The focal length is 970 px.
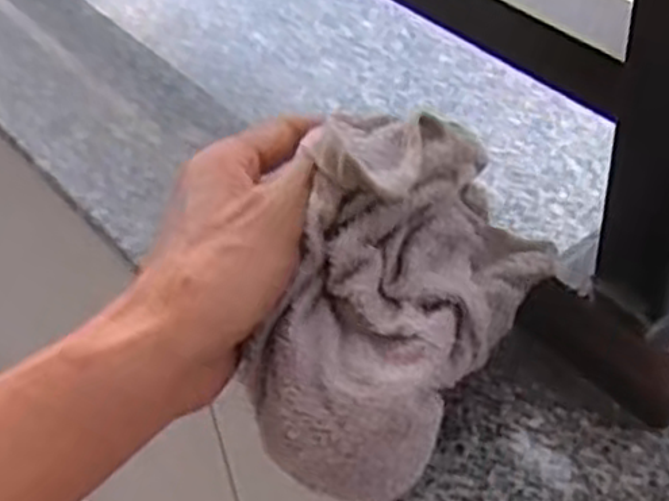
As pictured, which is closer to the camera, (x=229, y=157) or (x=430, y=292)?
(x=430, y=292)

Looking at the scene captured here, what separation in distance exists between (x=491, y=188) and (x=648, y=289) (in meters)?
0.143

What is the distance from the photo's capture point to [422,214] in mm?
394

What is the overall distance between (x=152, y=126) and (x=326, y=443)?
0.967 ft

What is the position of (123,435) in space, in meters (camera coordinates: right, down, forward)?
(-0.077, 0.068, 0.363)

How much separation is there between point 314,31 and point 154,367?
363 millimetres

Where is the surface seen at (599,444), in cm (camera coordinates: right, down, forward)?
(11.4, 8.4, 40.8)

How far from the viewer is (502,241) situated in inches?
16.52

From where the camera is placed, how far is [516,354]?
443 millimetres

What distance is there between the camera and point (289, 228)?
1.250 ft

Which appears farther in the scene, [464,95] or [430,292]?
[464,95]

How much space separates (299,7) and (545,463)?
1.331 ft

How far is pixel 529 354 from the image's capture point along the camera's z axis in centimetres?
44.1

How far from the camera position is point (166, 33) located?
2.214 ft

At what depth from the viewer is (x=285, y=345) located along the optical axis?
38.3 centimetres

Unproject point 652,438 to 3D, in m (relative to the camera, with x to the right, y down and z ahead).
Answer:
(0.137, 0.081, 0.407)

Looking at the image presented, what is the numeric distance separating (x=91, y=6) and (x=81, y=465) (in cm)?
44.4

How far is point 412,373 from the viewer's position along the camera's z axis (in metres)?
0.357

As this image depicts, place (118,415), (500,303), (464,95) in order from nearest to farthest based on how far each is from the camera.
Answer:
(118,415) → (500,303) → (464,95)

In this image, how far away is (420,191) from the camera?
389 millimetres

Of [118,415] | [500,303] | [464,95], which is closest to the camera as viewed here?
[118,415]

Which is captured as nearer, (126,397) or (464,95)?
(126,397)

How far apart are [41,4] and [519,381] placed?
0.476 meters
